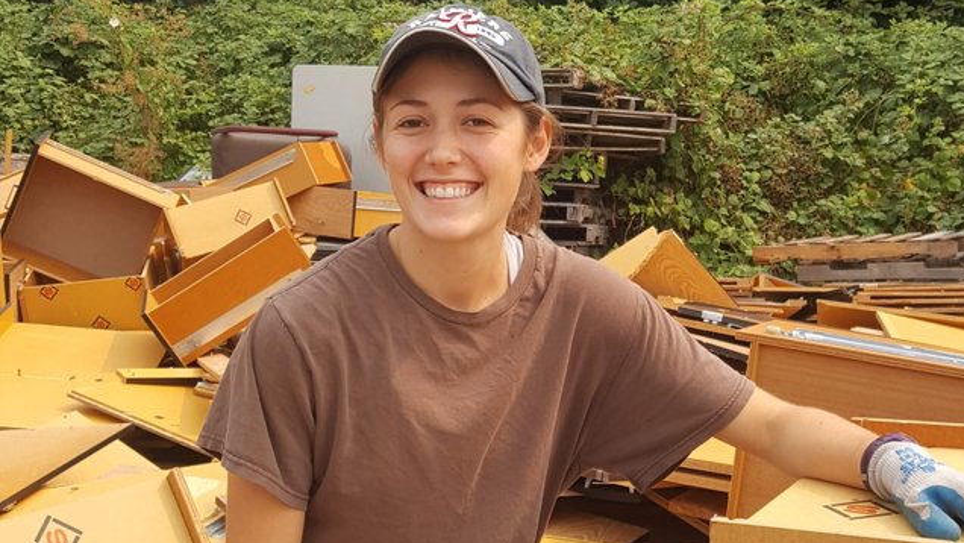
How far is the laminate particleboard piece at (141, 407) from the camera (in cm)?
397.3
